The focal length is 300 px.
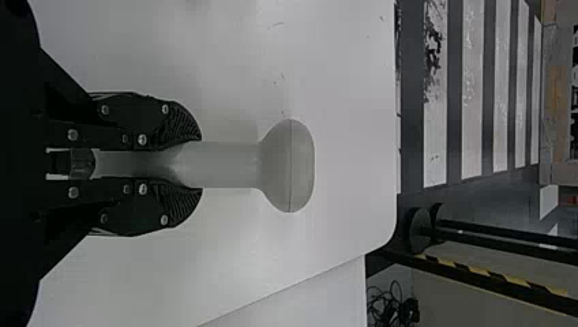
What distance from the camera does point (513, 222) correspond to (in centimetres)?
387.7

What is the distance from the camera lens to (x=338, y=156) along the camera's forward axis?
35.4cm

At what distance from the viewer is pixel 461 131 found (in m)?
2.60

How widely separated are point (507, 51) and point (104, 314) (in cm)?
448.1

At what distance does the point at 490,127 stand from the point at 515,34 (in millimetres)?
1553

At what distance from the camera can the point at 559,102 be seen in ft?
17.48

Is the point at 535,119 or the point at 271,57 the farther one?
the point at 535,119

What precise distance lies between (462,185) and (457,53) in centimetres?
115.5

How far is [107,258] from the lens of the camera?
0.20m

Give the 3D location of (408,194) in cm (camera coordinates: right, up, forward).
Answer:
(77.7, -21.7, 200.5)

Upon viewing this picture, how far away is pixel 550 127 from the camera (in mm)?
5151

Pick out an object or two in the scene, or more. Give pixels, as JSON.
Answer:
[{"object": "grey pistol-shaped scanner", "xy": [286, 166]}]

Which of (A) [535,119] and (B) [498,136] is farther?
(A) [535,119]

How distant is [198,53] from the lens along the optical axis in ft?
0.78

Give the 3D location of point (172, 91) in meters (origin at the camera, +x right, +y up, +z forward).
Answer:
(-0.092, 0.054, 0.224)

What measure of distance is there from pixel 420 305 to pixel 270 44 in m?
2.24

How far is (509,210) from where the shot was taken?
372.6 cm

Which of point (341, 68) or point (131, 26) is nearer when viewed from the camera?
point (131, 26)
